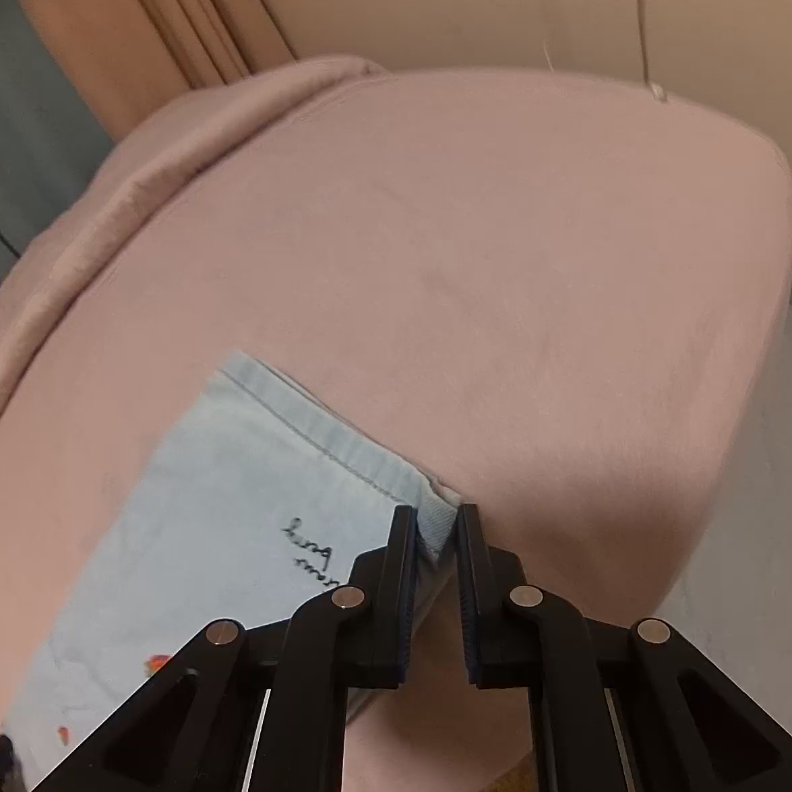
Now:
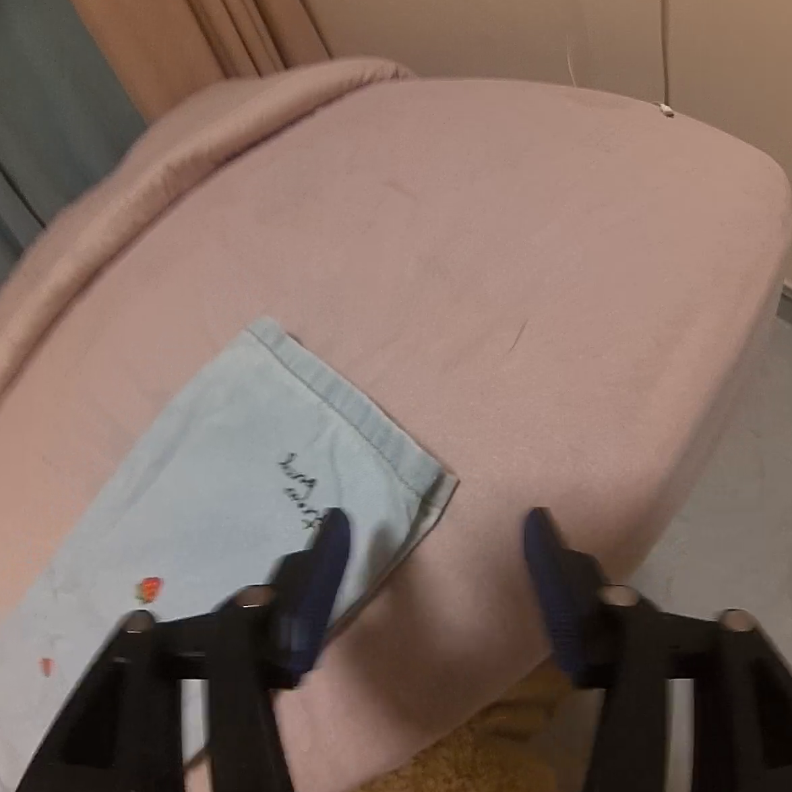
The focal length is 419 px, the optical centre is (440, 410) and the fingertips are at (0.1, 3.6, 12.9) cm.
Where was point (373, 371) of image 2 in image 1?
[382, 410]
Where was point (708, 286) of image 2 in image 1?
[732, 284]
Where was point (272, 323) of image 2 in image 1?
[252, 362]
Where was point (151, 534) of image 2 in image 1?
[152, 607]
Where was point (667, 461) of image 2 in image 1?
[711, 478]
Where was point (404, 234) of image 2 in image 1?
[403, 244]
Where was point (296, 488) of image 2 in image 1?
[309, 559]
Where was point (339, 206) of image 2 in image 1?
[326, 215]
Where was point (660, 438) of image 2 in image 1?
[702, 454]
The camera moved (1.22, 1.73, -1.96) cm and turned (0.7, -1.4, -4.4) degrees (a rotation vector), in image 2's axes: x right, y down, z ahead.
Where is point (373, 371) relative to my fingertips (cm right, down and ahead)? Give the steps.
In image 1: (382, 410)
Lens distortion: small
Corrected for the turn = (382, 410) rotated by (-0.7, 1.4, 4.4) degrees = (392, 411)
Shift in y = 411 - 371 = 40 px
Pixels from centre = 411 - 410 = 1 px
Depth = (focal length * move down - pixels from centre * move ahead) / shift = (419 * 1.73 - 1 * (-1.96)) / 40 = (724.87 - (-1.96)) / 40 = 726.83 / 40 = 18.2 cm
Right of the camera = (x - centre x) * depth / focal length = (373 - 440) * 18.2 / 419 = -2.9 cm
Down from the camera = (y - centre y) * depth / focal length = (371 - 410) * 18.2 / 419 = -1.7 cm
From the fingertips = (right, down, depth) - fingertips = (-2.9, -1.7, 18.2) - (0.1, 3.6, 12.9) = (-3.0, -5.3, 5.3) cm
Between the fingers? no
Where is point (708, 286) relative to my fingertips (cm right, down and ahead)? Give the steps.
In image 1: (732, 284)
Lens distortion: too large to triangulate
Depth ≈ 17.3 cm
Right of the camera ≈ 13.5 cm
Down from the camera ≈ -6.2 cm
From the fingertips = (right, down, depth) - fingertips = (13.5, -6.2, 17.3) - (0.1, 3.6, 12.9) = (13.4, -9.8, 4.4) cm
Between the fingers? no
